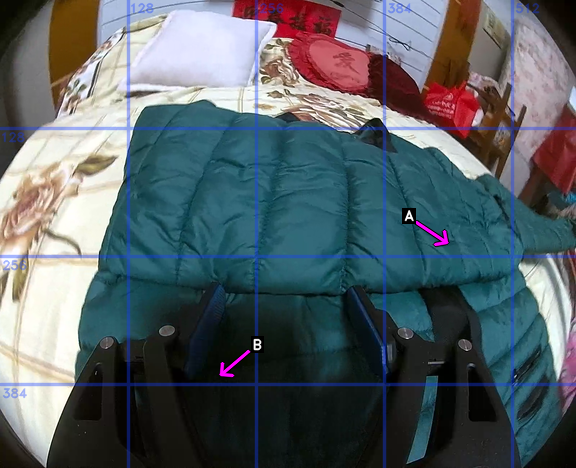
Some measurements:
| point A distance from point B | 17.6 cm |
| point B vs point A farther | point A |
